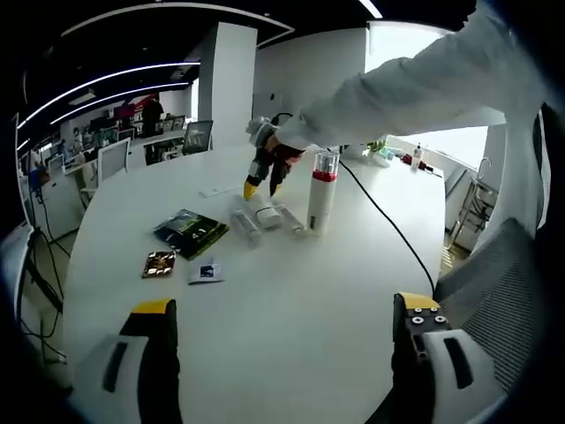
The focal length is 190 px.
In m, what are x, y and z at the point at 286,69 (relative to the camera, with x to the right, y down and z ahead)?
(0.007, -2.680, 2.747)

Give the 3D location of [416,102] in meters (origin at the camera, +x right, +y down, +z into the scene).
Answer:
(0.174, -0.147, 0.170)

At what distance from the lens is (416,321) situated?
2.50 inches

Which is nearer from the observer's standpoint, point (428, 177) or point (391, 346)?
point (391, 346)

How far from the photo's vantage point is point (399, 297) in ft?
0.314

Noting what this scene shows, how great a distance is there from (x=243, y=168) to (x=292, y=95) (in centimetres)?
287.2

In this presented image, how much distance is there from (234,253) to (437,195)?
894mm

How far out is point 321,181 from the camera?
324mm

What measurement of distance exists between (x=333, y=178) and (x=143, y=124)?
4306 millimetres

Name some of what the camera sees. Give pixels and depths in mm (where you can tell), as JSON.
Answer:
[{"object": "white table", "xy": [291, 344], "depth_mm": 185}, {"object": "white sleeve", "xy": [397, 88], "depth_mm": 176}, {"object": "black cable", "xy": [389, 220]}, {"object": "dark green packet", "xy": [191, 232], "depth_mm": 350}, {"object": "small gold-brown sachet", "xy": [159, 264], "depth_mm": 266}, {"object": "small pale sachet", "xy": [206, 272], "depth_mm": 270}]

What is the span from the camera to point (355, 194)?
572mm

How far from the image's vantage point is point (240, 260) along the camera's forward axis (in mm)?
304

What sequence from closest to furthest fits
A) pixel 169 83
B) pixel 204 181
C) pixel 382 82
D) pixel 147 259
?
pixel 382 82
pixel 147 259
pixel 204 181
pixel 169 83

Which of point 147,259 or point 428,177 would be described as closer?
point 147,259

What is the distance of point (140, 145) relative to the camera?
5.267ft

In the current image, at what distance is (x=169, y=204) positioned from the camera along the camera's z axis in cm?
44.8

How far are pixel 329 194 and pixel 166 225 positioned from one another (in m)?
0.360

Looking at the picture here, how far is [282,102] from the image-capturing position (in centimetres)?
305.6
